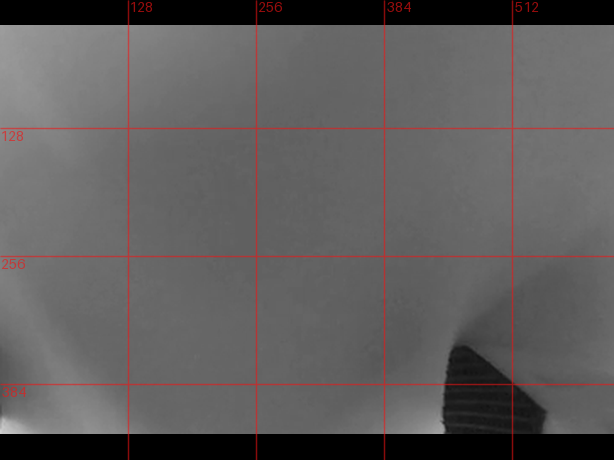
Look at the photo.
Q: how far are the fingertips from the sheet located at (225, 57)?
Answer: Approximately 0.046 m
